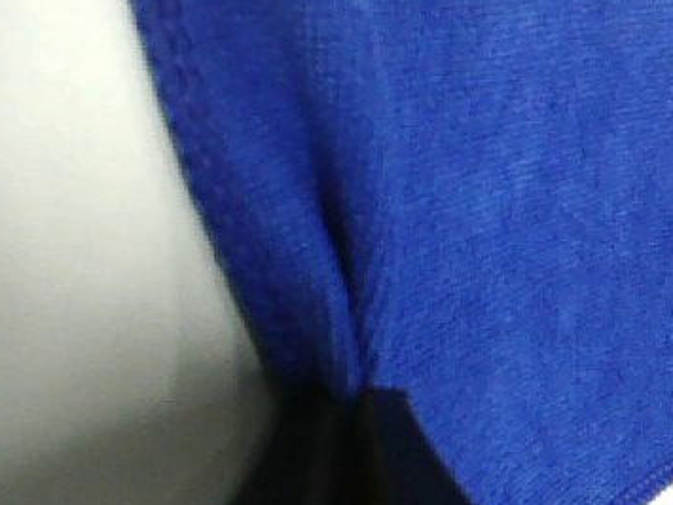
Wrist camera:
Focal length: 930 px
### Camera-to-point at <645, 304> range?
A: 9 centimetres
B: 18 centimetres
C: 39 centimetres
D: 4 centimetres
B

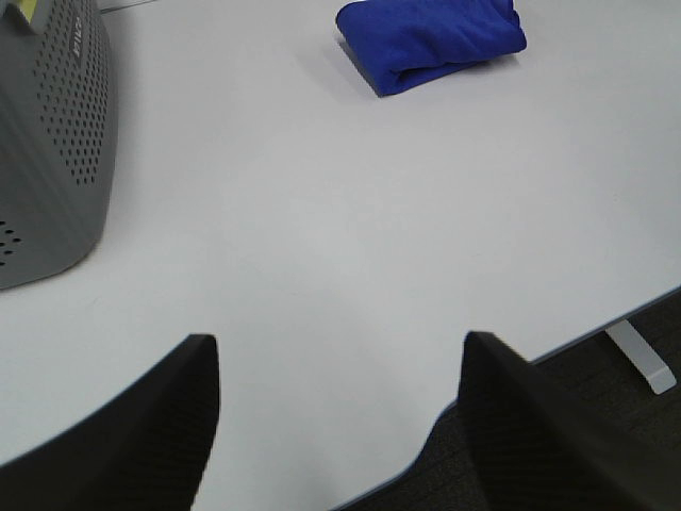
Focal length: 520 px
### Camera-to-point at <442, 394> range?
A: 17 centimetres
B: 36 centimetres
B

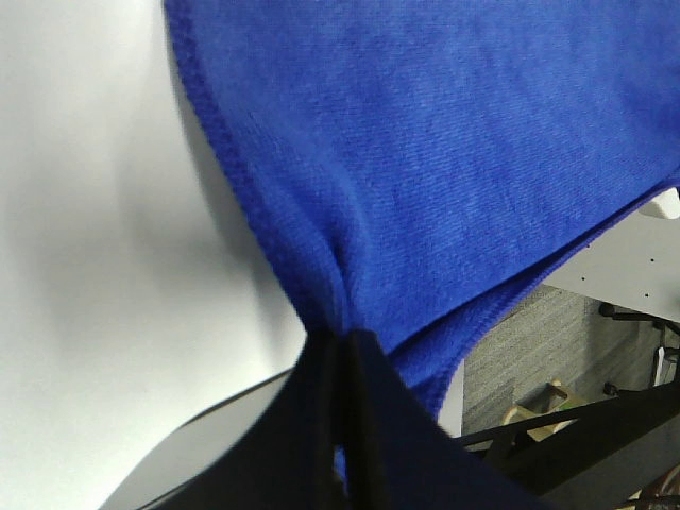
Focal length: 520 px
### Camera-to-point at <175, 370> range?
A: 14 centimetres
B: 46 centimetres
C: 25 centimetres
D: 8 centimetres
A

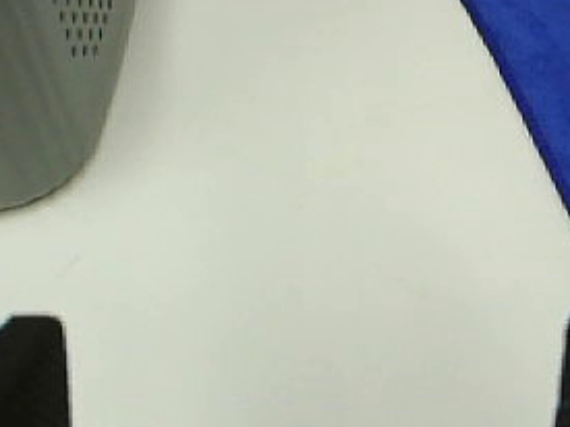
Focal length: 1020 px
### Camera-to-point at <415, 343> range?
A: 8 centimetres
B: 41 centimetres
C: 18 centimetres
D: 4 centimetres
B

